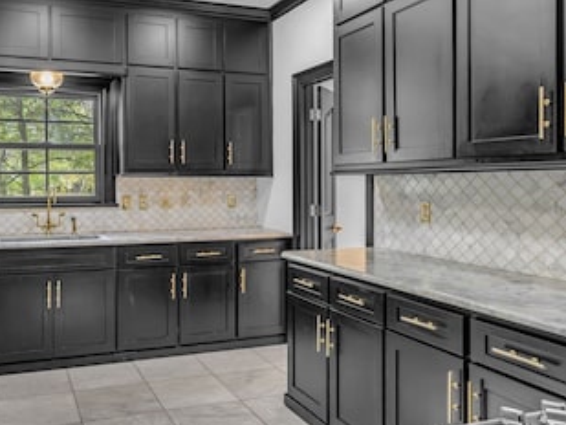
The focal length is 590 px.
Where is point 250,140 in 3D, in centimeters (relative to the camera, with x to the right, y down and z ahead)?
(-30, -62, 508)

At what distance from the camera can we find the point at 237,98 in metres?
5.01

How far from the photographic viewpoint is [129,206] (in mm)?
4905

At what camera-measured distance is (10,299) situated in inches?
153

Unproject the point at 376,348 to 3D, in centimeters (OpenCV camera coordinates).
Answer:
(41, 62, 276)

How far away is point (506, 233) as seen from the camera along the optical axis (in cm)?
301

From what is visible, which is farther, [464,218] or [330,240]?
[330,240]

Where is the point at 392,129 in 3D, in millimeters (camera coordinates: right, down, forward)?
(535, -420, 3076)

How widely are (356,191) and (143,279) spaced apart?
5.52 ft

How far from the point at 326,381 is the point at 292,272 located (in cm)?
67

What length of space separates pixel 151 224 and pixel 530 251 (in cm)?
310

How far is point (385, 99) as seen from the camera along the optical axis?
3128 millimetres

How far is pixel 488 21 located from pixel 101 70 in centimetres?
297

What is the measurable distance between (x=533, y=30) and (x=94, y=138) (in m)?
3.52

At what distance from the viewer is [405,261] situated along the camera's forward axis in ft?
10.7

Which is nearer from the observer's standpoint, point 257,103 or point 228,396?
point 228,396

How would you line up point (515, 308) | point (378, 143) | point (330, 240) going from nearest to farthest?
1. point (515, 308)
2. point (378, 143)
3. point (330, 240)

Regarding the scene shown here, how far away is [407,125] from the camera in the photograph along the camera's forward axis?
2991mm

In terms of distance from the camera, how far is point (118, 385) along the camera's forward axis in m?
3.77

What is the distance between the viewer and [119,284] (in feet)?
14.0

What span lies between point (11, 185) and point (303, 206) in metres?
2.37

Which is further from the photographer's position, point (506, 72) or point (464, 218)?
point (464, 218)

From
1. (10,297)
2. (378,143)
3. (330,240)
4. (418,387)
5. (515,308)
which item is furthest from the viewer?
(330,240)
